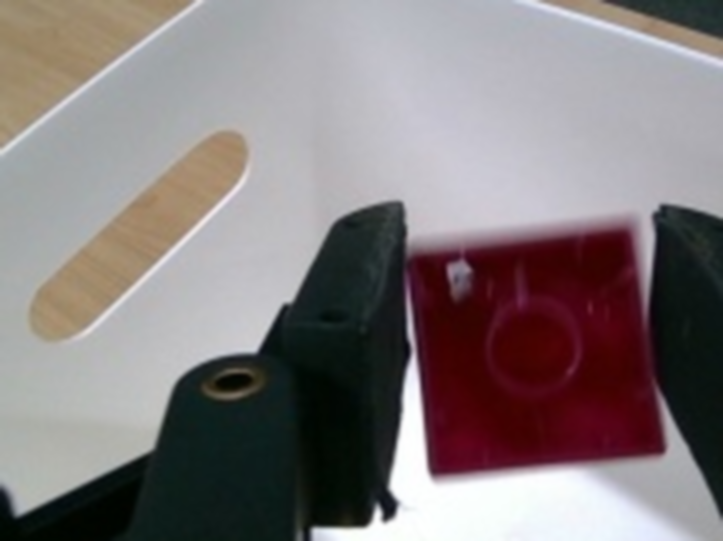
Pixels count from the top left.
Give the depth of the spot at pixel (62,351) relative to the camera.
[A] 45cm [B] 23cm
B
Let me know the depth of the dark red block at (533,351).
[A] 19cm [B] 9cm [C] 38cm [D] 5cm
B
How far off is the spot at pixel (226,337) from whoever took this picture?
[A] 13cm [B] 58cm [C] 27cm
C
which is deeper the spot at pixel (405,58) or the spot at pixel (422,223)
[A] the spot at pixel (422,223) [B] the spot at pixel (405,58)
A
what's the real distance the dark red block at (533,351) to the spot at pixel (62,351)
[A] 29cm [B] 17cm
B
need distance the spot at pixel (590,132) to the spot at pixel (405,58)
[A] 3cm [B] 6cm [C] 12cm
B
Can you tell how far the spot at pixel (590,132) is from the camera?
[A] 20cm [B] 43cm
A
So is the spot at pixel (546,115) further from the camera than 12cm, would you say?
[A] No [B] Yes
B
